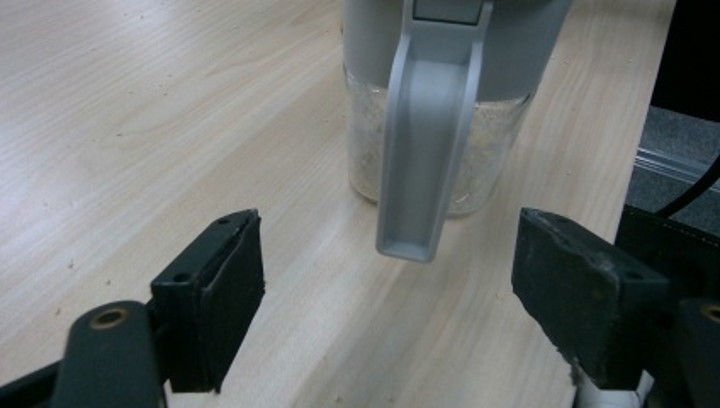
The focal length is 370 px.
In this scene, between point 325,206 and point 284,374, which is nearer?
point 284,374

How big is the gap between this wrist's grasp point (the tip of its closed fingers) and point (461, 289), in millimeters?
61

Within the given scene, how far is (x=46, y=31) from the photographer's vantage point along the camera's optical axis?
289 mm

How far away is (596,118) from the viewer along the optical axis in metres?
0.224

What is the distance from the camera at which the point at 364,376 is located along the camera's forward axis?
0.134 meters

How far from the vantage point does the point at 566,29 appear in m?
0.292

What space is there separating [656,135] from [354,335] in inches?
53.74

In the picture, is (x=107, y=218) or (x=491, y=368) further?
(x=107, y=218)

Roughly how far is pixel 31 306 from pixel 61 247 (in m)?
0.028

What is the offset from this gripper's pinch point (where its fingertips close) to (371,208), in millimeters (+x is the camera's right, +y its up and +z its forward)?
(-4, 4, 69)

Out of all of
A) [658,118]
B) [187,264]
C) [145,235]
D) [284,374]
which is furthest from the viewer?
[658,118]

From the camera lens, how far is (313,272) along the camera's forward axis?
0.525 feet

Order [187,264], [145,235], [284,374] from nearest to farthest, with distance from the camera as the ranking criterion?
[187,264]
[284,374]
[145,235]

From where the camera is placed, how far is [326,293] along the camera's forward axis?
0.505 ft

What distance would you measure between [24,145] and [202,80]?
107mm

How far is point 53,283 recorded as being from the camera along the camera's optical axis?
0.512ft

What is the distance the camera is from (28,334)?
143 millimetres

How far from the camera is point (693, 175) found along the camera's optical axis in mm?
1015

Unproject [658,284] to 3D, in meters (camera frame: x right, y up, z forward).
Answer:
(0.053, -0.014, 0.064)

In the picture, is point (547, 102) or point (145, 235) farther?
point (547, 102)

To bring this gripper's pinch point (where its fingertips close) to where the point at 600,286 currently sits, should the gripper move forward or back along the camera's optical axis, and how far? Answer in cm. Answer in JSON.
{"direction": "back", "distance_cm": 4.3}

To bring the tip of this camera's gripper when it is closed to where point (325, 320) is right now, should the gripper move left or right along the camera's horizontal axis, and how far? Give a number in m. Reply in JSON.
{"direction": "left", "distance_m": 0.024}

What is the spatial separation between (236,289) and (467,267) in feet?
0.361

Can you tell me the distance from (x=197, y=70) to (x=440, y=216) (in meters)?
0.216

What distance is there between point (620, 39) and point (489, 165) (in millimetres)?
225

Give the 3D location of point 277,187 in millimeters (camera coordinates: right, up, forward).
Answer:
(-41, 8, 189)

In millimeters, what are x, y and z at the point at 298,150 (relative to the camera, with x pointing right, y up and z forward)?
(-34, 30, 207)
